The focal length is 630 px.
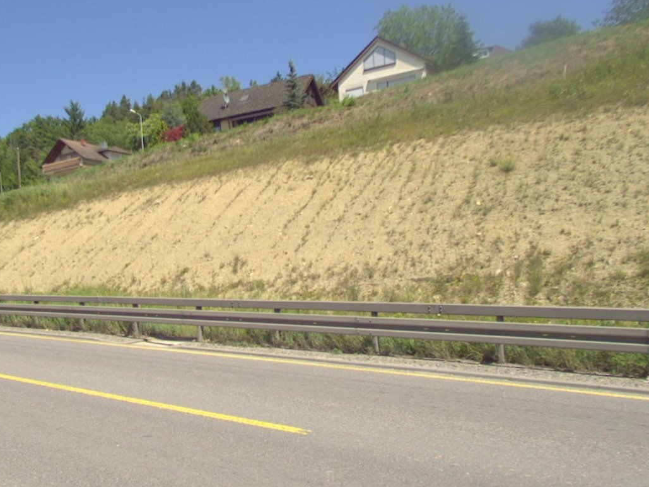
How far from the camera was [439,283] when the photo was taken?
48.7 ft

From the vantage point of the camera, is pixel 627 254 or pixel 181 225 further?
pixel 181 225

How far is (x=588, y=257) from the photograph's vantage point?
14.1m

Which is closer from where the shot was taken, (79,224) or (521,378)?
(521,378)

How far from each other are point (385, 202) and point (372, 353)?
30.6ft

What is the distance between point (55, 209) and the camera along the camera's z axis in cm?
3179

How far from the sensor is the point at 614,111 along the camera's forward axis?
19.5m

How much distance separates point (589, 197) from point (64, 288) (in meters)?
17.0

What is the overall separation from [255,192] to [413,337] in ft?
47.6

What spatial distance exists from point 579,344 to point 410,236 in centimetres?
849

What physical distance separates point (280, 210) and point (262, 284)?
4644 mm

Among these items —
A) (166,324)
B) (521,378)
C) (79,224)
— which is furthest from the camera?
(79,224)

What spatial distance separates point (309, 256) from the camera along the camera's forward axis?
59.1ft

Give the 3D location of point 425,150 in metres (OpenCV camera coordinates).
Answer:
(3.18, -2.93, 21.59)

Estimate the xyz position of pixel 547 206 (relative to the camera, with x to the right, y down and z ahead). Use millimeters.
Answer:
(5244, -848, 16388)

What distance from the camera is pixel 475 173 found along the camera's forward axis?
1902 cm

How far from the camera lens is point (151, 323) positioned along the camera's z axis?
13019 mm

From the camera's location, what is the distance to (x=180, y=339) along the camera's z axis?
1325 cm

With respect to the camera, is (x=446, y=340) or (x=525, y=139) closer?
(x=446, y=340)

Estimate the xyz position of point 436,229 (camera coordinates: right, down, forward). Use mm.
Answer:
(2804, -326, 17001)

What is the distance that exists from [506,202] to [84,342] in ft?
36.3

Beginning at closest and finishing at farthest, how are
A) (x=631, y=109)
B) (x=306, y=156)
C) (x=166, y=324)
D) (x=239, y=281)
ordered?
1. (x=166, y=324)
2. (x=239, y=281)
3. (x=631, y=109)
4. (x=306, y=156)

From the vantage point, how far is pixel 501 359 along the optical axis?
961 cm
